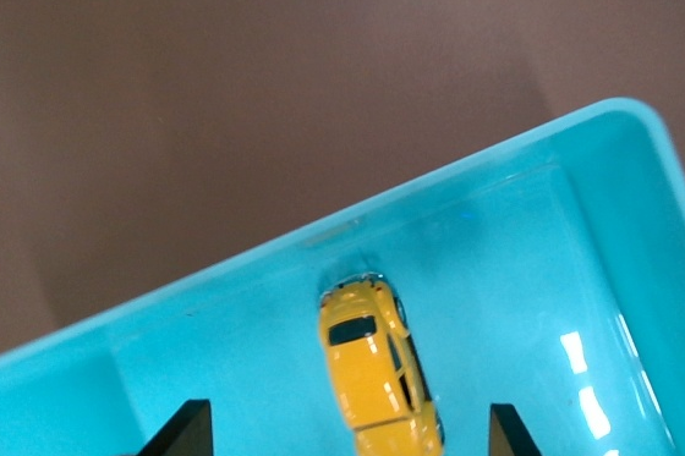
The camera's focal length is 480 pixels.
In the gripper's forward direction, the gap from the tips to the turquoise bin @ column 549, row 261 measures 9.2 cm.
The horizontal and vertical correction to target the turquoise bin is 9.9 cm to the right and 3.9 cm up.
The left/right gap between the gripper fingers and the yellow beetle car measures 0.9 cm to the right.
